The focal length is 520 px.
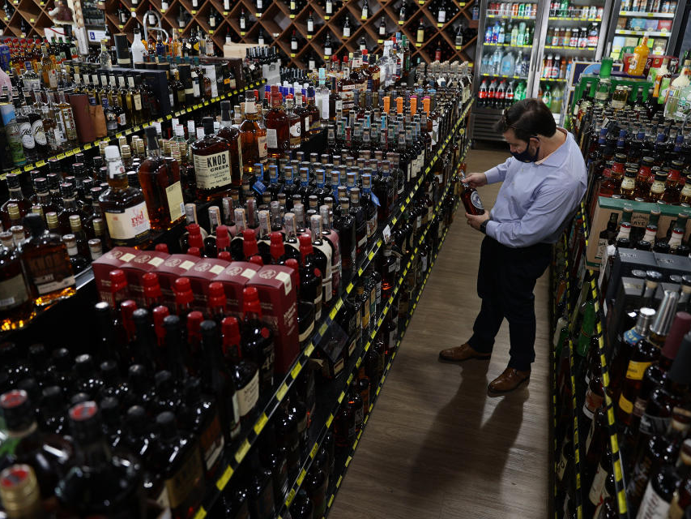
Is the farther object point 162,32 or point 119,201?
point 162,32

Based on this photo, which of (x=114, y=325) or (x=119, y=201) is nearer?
(x=114, y=325)

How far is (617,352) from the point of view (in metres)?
1.67

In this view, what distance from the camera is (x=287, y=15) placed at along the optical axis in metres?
8.60

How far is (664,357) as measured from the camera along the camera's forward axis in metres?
1.38

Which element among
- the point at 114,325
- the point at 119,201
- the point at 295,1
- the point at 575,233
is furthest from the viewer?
the point at 295,1

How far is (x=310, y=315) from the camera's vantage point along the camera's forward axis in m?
1.74

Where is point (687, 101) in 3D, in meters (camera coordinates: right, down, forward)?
(2.58, -1.19, 3.89)

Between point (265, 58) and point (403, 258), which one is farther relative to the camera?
point (265, 58)

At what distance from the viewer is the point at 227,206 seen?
6.48 feet

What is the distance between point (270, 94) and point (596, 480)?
2.45m

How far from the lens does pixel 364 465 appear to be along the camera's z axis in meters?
2.76

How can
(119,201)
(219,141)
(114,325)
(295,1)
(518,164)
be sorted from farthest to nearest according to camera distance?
(295,1), (518,164), (219,141), (119,201), (114,325)

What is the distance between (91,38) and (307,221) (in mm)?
9365

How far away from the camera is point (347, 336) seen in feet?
7.97

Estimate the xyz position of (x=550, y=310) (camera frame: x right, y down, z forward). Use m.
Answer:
(1.62, 0.40, 4.11)

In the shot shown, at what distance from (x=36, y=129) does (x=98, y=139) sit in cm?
53

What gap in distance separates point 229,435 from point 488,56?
8.12 meters

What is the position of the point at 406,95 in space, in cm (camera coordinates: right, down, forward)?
(52, -140, 446)

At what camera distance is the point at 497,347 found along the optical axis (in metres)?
3.67

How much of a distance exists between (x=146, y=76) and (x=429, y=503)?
13.3ft

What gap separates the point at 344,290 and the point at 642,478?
119 cm

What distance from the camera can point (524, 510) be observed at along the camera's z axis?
98.6 inches
